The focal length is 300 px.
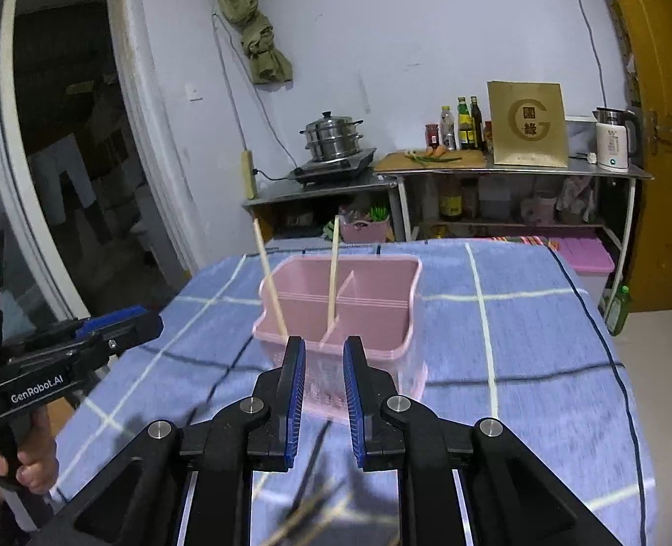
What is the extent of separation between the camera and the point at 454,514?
4.3 cm

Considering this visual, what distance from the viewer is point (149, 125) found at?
0.957 metres

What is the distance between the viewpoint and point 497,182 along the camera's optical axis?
1233 mm

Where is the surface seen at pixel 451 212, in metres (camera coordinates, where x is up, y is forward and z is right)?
(0.295, 1.386, 0.565)

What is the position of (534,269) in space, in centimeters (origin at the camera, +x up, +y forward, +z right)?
(0.5, 41.7, 32.4)

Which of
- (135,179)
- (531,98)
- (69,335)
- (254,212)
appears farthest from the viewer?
(135,179)

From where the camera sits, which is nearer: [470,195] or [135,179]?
[470,195]

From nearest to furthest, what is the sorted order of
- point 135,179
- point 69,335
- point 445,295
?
point 69,335
point 445,295
point 135,179

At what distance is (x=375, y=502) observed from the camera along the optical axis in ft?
0.658

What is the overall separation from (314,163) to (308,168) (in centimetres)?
4.0

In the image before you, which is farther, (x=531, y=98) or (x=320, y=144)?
(x=320, y=144)

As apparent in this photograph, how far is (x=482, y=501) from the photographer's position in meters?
0.050

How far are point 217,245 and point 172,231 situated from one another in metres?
0.247

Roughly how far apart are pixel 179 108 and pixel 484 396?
1.361 meters

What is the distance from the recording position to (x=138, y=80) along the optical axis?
33.55 inches

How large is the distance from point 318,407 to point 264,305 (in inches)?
4.85

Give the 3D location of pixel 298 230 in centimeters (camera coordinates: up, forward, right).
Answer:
(21.2, 150.0, -18.7)

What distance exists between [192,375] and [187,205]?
0.979 metres

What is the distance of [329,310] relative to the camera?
27.0cm

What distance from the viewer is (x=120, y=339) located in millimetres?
141

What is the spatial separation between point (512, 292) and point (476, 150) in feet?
3.384

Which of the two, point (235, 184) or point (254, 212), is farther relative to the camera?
point (254, 212)

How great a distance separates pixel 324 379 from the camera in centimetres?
26.5
